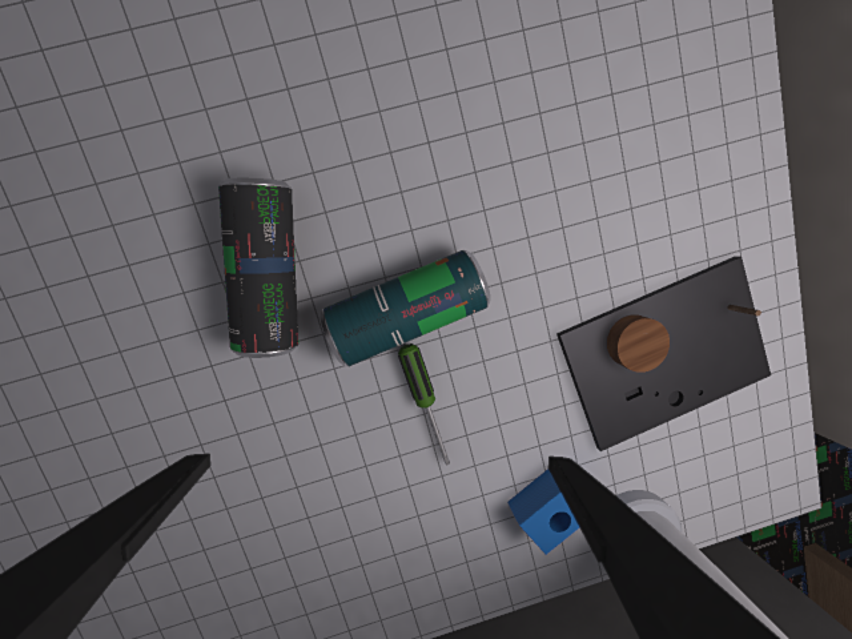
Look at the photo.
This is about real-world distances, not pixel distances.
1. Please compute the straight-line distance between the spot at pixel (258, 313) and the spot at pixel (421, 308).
5 in
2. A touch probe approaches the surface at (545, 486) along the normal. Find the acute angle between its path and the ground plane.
0 deg
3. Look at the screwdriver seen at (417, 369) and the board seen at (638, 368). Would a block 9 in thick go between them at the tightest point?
no
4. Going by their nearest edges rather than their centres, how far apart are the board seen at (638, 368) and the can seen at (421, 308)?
3 in
